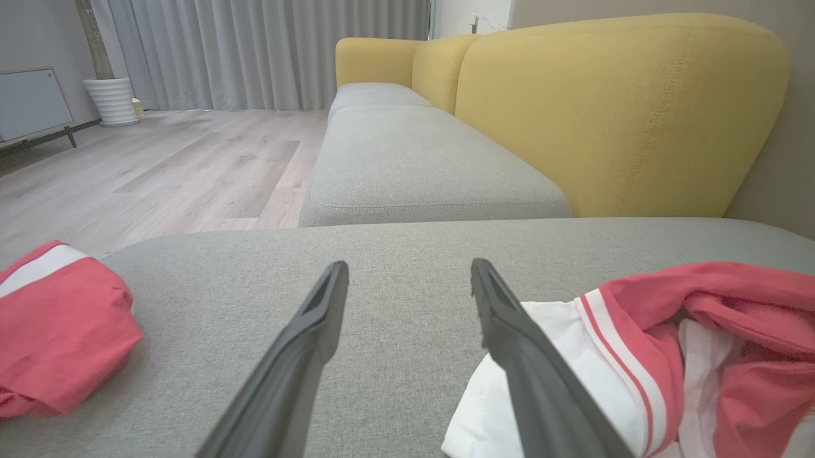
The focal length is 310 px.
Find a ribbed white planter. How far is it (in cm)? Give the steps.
Pixel: (114, 98)
Endpoints: (95, 105), (132, 97)
Span in pixels = sqrt((132 - 95)^2 + (105 - 97)^2) = 38 px
Real span: about 28.7 cm
Distance from the camera = focal length * real span / span in pixels = 310 * 28.7 / 38 = 234.1 cm
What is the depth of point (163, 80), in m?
3.112
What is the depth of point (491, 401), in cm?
18.4
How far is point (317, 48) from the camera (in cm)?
319.9
